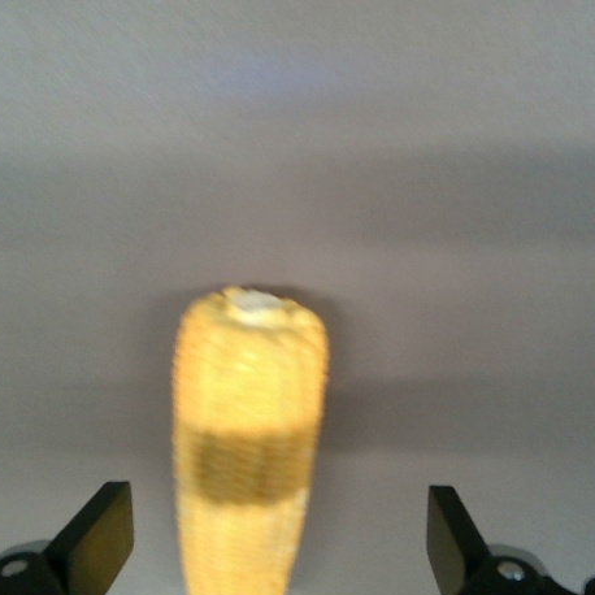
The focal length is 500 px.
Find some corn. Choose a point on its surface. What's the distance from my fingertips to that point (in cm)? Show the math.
Where the fingertips would meet: pixel (284, 496), depth ≈ 16.4 cm
Corn: pixel (252, 350), depth ≈ 15.3 cm
Ahead = object depth - fingertip depth = 15.3 - 16.4 = -1.1 cm
Right of the fingertips ≈ -0.9 cm
Down from the fingertips ≈ -4.9 cm
Total distance = √(ahead² + right² + down²) = √((-1.1)² + (-0.9)² + (-4.9)²) = 5.1 cm
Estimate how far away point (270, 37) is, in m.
0.16
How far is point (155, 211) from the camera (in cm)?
17.9
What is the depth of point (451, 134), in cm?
16.6
